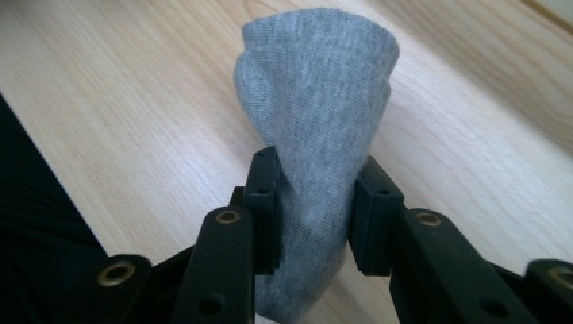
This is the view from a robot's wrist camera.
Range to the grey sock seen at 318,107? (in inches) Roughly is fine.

3 in.

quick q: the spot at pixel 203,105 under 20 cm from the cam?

Yep.

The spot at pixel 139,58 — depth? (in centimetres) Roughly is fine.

16 cm.

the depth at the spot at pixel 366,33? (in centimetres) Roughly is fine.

8 cm.

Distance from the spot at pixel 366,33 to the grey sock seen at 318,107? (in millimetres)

23 mm.

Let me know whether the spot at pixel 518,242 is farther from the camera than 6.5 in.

Nope.

